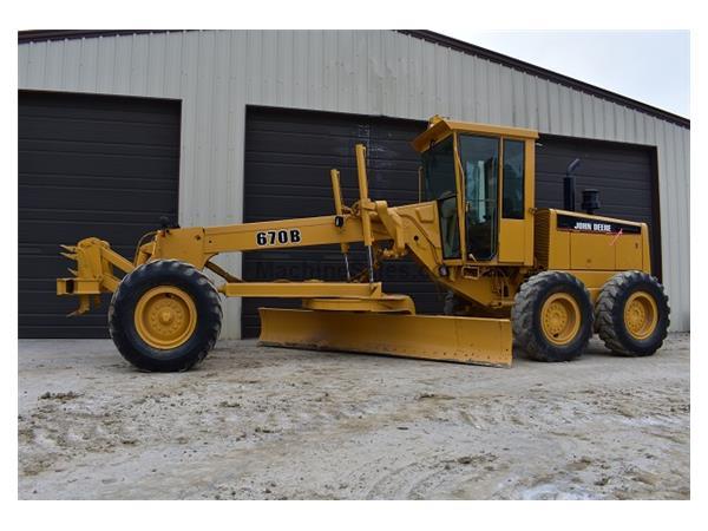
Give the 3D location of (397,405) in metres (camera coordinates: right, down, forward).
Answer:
(0.34, 1.11, 4.17)

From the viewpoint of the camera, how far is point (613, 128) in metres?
11.3

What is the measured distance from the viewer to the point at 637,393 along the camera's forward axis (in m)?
4.70

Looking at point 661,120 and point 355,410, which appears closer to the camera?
point 355,410

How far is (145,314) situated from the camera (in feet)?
18.0

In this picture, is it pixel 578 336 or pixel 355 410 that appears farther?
pixel 578 336

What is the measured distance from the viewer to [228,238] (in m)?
6.39

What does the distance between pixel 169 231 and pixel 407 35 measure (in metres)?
6.25

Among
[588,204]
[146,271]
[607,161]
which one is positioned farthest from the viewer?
[607,161]

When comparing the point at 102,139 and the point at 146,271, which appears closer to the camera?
the point at 146,271

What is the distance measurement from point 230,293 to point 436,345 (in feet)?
8.28

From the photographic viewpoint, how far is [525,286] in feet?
21.0

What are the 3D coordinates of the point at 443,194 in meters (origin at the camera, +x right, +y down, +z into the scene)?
(1.20, -0.96, 7.10)

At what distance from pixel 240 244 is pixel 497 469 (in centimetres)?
438

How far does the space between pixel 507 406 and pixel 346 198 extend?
6.20 metres

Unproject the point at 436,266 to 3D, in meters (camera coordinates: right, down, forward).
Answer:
(1.08, 0.01, 6.94)

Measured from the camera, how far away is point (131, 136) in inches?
356

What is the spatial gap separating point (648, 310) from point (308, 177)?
5862mm

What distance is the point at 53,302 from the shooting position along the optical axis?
8.77 metres

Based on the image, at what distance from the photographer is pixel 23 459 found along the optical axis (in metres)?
2.99

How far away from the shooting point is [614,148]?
1155 centimetres

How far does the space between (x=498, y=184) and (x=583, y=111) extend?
5.61 meters

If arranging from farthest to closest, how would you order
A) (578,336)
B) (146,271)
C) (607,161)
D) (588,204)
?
(607,161), (588,204), (578,336), (146,271)
